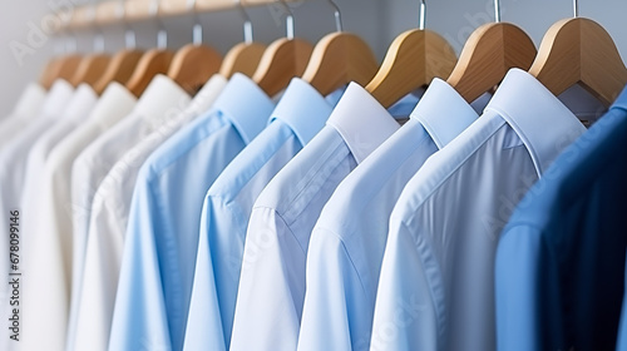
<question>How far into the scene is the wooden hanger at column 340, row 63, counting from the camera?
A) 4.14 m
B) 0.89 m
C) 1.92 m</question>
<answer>C</answer>
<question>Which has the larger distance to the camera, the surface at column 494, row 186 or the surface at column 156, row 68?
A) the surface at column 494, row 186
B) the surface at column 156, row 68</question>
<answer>B</answer>
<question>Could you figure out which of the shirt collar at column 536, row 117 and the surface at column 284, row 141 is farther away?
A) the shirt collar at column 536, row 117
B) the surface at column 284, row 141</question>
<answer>B</answer>
